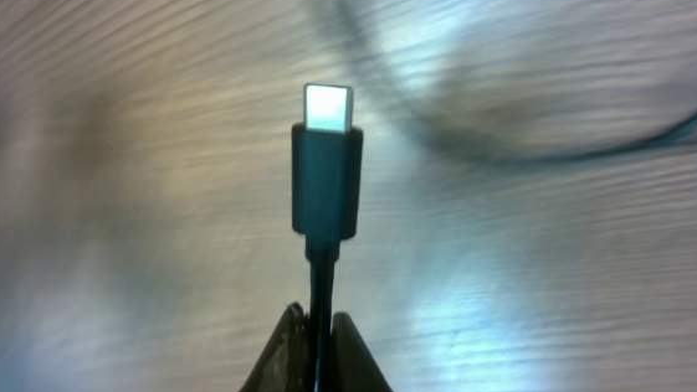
Relative to the camera, point (613, 149) sits at a depth of 19 cm.
Depth-wise, point (70, 97) exceeds point (614, 50) by 8 cm.
Ranking point (337, 228) and point (524, 75) by depth, the farther comes out as point (524, 75).
In this image, the depth of point (100, 299) is roughly 31 cm.
Point (650, 80) appears at a camera distance of 18 cm.
